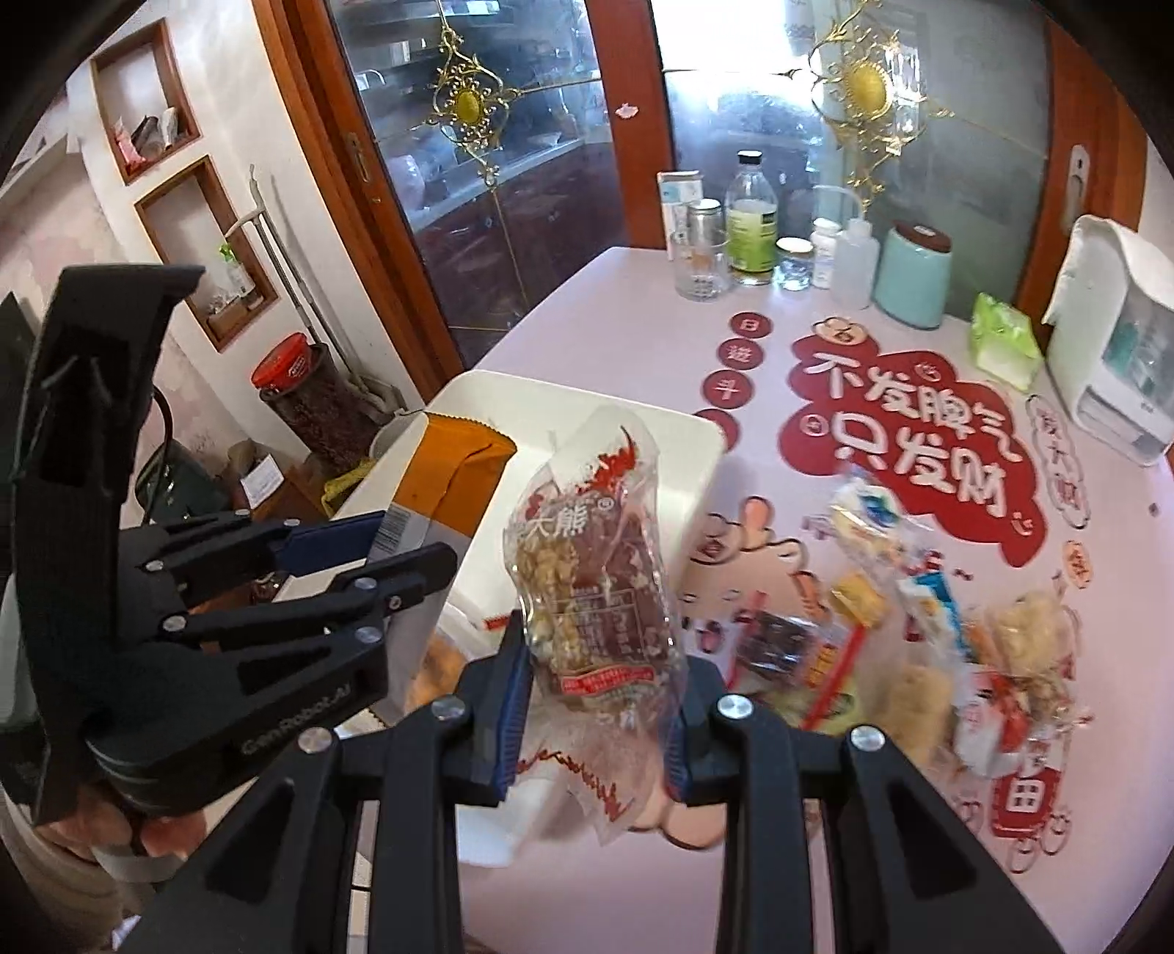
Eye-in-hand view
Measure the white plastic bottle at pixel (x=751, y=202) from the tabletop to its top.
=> Roughly 18.8 centimeters
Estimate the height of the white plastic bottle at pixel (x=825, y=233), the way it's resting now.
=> Roughly 9.5 centimeters
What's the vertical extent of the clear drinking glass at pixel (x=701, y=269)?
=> Roughly 6.5 centimeters
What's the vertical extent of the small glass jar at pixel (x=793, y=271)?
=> Roughly 6.2 centimeters
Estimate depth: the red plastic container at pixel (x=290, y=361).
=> Roughly 97.6 centimeters
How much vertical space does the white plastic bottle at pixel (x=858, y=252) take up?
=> Roughly 11.8 centimeters
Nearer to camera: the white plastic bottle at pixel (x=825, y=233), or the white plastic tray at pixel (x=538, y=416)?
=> The white plastic tray
